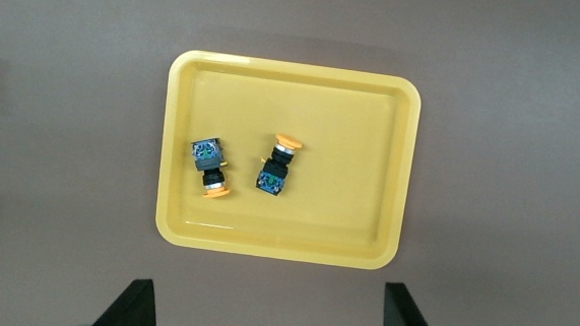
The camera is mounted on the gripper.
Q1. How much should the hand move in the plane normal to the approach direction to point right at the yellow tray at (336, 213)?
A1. 66 mm to the right, 78 mm down

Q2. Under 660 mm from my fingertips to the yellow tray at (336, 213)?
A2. yes

